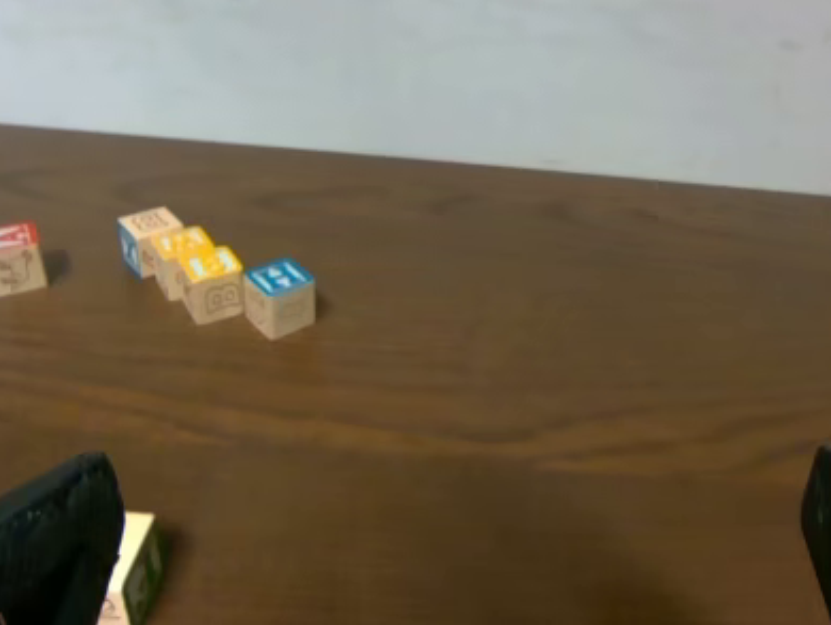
Operator: Would the left arm have the shorter reach to the bug-marked block at (280,286), if arms stood at the photo's left and right edges?
Robot: yes
Operator: Switching this landscape shot to portrait by rotating it 90 degrees to the right, is the ball-marked block at (7,244) above or below the bug-marked block at (280,286)?
Robot: above
